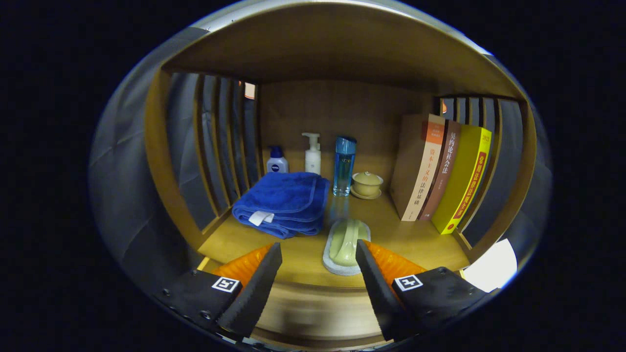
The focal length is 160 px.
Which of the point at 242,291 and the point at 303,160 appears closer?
the point at 242,291

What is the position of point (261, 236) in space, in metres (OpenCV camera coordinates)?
(-0.108, 0.119, 0.279)

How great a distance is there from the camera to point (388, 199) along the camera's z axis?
16.86 inches

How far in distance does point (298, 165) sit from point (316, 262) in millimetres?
336

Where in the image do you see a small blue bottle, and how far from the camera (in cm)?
(277, 161), 44.2 cm

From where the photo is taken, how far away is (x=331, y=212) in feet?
1.211

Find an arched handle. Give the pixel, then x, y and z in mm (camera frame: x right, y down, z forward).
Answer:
(346,244), at (41, 100, 207)

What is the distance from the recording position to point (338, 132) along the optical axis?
0.427 metres

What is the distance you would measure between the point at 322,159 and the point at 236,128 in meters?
0.258

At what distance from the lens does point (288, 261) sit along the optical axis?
0.229 m

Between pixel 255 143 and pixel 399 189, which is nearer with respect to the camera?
pixel 399 189

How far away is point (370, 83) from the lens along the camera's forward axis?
34.8 cm

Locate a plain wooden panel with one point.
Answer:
[313, 305]

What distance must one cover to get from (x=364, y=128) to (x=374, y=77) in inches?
6.91

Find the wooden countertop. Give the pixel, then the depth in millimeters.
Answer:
[415, 239], 266 millimeters

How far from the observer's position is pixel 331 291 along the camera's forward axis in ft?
0.593

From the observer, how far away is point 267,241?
0.267 m

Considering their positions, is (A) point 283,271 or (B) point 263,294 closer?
(B) point 263,294

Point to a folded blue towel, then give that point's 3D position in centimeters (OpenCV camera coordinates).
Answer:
(283, 203), at (-6.2, 4.4, 29.1)

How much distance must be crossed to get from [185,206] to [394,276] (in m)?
0.300

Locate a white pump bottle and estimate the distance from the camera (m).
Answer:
[312, 154], 0.425 m

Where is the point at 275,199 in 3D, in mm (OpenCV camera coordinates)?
(-80, 37, 299)

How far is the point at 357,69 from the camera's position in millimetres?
263
